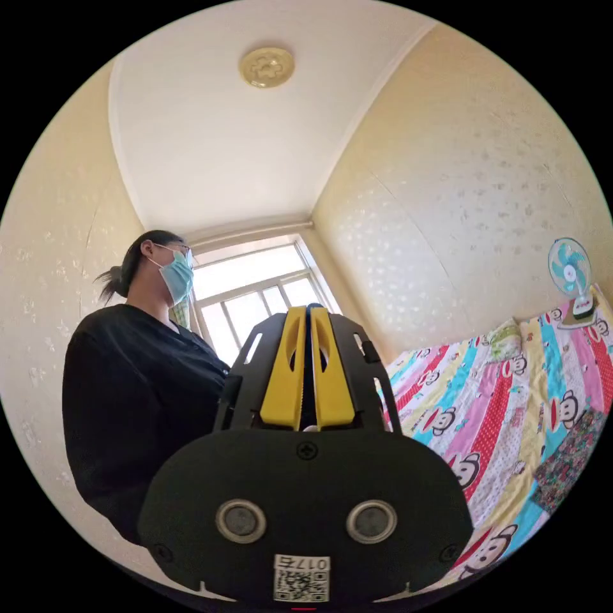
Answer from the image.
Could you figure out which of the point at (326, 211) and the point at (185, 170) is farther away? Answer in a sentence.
Of the point at (326, 211) and the point at (185, 170), the more remote from the camera is the point at (326, 211).
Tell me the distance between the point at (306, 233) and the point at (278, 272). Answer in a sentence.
The 3D distance between the point at (306, 233) and the point at (278, 272) comes to 2.3ft.
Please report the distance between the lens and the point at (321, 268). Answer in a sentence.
The camera is separated from the point at (321, 268) by 7.4ft.
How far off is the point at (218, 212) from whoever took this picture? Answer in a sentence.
Seen from the camera, the point at (218, 212) lies at a depth of 5.9ft.
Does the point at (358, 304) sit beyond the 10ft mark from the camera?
No
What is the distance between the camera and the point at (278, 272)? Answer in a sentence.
Looking through the camera, the point at (278, 272) is about 7.7ft away.
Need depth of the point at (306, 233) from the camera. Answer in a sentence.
The point at (306, 233) sits 7.8ft from the camera.
